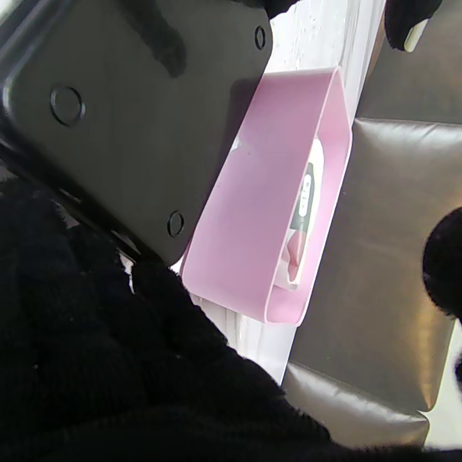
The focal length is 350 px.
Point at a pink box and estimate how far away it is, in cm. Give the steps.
Pixel: (297, 113)
Edges: (237, 311), (306, 71)
Span in pixels = √((306 - 237)² + (311 - 71)²) = 250 px
Real span ≈ 15.3 cm
Distance from the camera = focal length · real span / span in pixels = 350 · 15.3 / 250 = 21.4 cm
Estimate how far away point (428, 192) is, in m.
0.476
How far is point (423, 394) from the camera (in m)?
0.424
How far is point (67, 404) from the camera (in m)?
0.060
